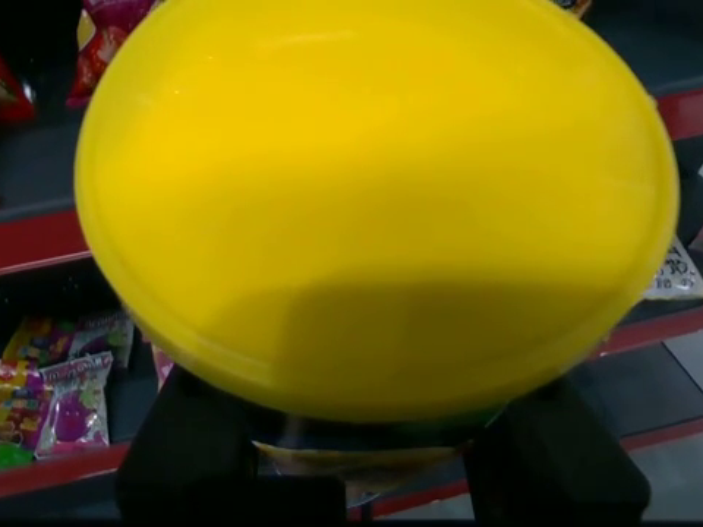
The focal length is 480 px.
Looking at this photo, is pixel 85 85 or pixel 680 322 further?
pixel 680 322

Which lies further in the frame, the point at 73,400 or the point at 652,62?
the point at 73,400

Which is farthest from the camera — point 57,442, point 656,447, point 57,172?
point 656,447

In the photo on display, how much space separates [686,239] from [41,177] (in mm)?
964

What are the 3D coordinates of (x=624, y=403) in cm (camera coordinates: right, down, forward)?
(62.2, 32.1, 112.5)

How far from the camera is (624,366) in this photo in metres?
1.191

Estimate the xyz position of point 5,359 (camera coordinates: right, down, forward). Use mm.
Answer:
(-571, 158, 734)

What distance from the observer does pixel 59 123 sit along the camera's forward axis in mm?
458

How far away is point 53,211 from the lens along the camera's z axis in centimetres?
35.0

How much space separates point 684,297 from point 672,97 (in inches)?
18.95

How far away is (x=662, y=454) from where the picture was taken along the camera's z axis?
116.5 cm

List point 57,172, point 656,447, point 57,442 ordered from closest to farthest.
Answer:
1. point 57,172
2. point 57,442
3. point 656,447

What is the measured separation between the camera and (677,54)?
466 millimetres

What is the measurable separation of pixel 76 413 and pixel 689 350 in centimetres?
146.8

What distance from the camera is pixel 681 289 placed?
2.596 ft

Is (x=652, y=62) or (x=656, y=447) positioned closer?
(x=652, y=62)

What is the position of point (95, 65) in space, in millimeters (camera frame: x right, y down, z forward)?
(-254, -198, 455)

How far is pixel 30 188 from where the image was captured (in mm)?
373

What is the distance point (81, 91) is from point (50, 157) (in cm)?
10.4

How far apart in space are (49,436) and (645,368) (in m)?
1.263

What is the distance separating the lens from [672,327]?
2.579 ft

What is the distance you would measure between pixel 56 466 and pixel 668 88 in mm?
853

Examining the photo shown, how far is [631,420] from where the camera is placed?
109.3 centimetres
